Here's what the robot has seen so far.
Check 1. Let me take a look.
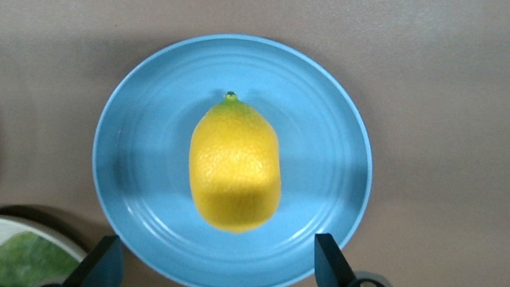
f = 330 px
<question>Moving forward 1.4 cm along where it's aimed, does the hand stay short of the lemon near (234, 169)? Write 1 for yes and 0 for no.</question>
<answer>1</answer>
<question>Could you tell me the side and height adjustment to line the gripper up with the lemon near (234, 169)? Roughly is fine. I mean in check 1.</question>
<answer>The move is 1 cm to the right and 3 cm up.</answer>
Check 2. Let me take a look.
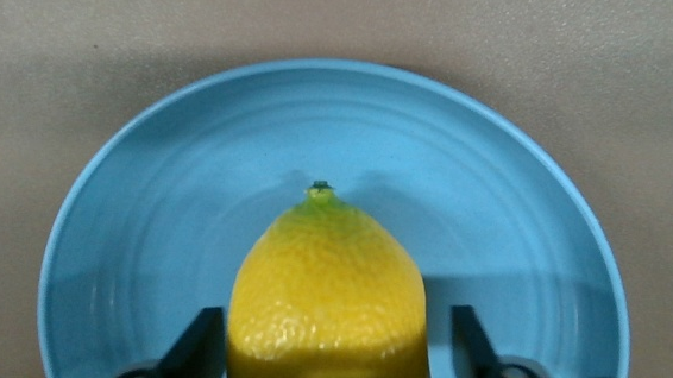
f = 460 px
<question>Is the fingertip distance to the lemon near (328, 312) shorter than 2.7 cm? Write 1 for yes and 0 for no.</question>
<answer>0</answer>
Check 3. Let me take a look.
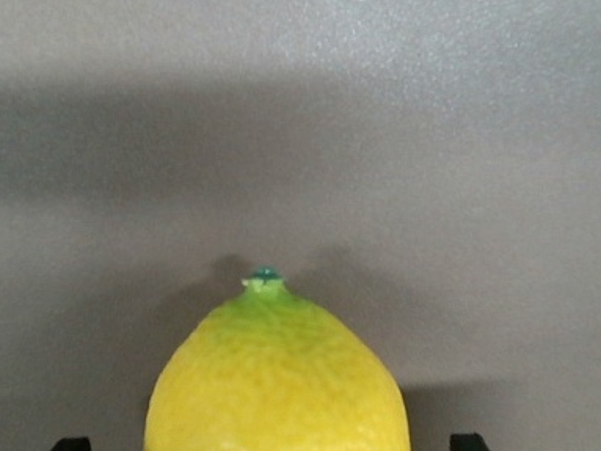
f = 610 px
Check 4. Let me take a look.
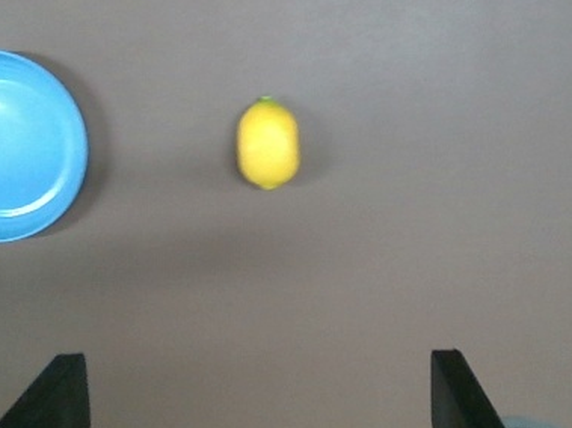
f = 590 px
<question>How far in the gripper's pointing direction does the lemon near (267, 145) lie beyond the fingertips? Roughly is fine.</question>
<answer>Estimated 39 cm.</answer>
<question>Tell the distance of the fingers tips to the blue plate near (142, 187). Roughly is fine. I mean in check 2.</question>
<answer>The gap is 8 cm.</answer>
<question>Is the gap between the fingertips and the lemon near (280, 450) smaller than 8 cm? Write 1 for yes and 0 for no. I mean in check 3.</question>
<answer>1</answer>
